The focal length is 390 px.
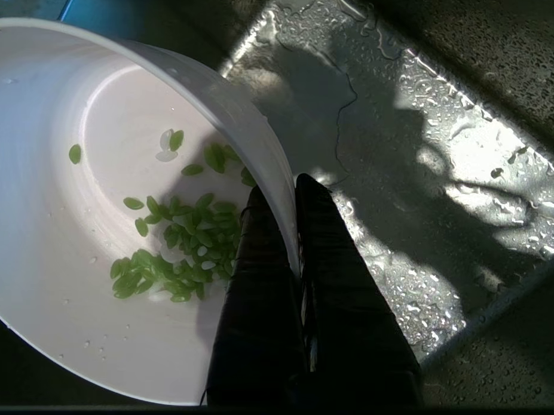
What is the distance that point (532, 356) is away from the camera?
1.204ft

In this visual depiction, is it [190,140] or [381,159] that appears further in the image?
[381,159]

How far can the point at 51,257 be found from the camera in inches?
5.93

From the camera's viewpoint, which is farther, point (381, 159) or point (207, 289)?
point (381, 159)

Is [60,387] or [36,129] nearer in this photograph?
[36,129]

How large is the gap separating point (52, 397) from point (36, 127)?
1.189ft

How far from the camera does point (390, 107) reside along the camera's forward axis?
1.229 ft

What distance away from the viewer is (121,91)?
5.57 inches

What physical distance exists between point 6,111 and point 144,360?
0.104 meters

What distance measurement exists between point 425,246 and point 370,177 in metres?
0.087

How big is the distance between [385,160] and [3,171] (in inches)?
12.77

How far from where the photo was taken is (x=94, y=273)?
0.157m

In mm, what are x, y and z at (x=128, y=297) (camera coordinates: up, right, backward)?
(-37, -62, -157)

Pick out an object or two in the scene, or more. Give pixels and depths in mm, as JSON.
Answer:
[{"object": "bowl", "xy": [27, 198], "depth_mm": 148}, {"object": "wet sink floor", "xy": [445, 169], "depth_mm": 369}]

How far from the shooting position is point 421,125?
1.211 feet

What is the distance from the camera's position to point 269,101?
1.341 feet

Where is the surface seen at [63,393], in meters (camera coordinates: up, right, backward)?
(-0.195, -0.225, -0.393)

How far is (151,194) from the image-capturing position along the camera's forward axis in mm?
156
